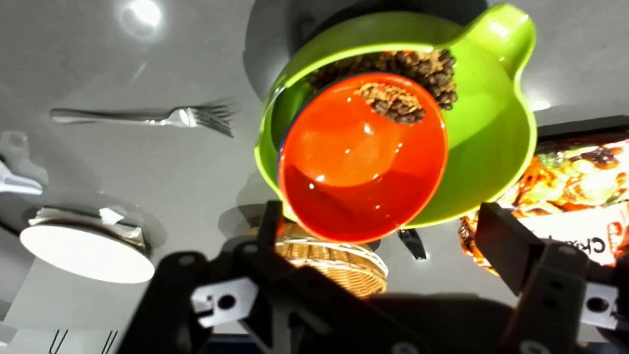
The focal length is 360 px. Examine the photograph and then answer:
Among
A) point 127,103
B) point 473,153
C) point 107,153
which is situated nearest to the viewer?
point 473,153

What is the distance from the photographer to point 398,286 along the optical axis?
64.4cm

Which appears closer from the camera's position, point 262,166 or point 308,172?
point 262,166

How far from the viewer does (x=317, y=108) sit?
280 millimetres

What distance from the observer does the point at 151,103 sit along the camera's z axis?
34.8cm

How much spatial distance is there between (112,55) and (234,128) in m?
0.12

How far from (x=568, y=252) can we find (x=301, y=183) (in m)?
0.20

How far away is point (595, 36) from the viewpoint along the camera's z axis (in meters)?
0.27

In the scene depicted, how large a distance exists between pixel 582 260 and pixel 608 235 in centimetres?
27.2

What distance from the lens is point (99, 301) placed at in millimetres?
916

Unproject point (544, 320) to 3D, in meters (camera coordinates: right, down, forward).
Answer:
(0.049, 0.031, 0.077)

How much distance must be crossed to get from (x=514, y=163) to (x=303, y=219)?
15.3cm

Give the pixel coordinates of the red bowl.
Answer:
(364, 157)

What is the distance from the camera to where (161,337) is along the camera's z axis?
0.261ft

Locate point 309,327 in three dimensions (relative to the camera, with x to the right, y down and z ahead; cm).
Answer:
(-0.1, 3.7, 8.9)

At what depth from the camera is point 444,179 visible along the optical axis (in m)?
0.31

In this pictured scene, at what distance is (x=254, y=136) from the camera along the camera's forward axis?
0.37 meters

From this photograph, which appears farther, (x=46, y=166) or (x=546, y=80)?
(x=46, y=166)
